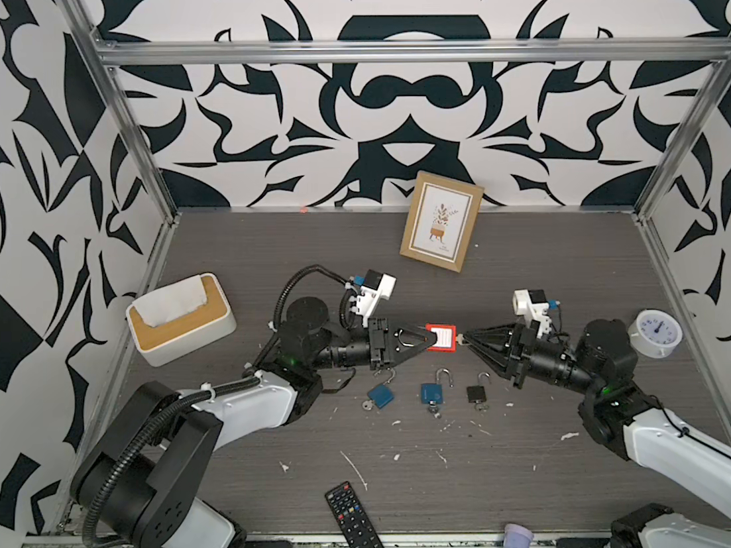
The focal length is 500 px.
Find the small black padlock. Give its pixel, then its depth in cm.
(476, 393), 93.7 cm
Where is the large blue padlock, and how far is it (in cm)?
(382, 394), 93.8 cm
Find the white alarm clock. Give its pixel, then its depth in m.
(654, 332), 1.000 m
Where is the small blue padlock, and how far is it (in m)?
(431, 393), 0.932 m
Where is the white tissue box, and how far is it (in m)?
(175, 321), 0.975 m
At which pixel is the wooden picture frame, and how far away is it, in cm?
(442, 215), 109.0 cm
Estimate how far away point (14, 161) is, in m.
0.760
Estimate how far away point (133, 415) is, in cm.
47.8
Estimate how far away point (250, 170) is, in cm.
119.4
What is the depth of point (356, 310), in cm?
76.1
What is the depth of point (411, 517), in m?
0.803
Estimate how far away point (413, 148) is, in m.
1.150
